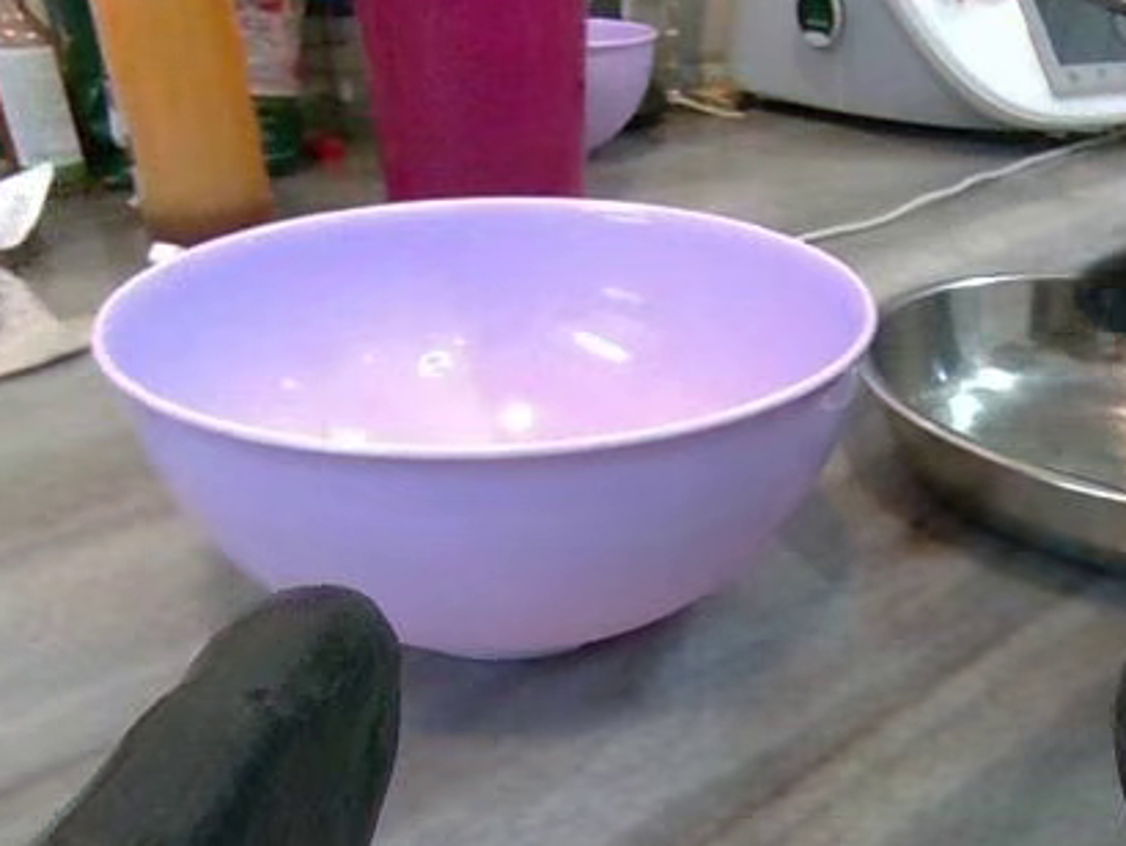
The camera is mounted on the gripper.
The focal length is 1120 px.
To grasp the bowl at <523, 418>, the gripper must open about 11.5 centimeters.
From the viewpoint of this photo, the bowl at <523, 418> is 27.4 centimeters away.
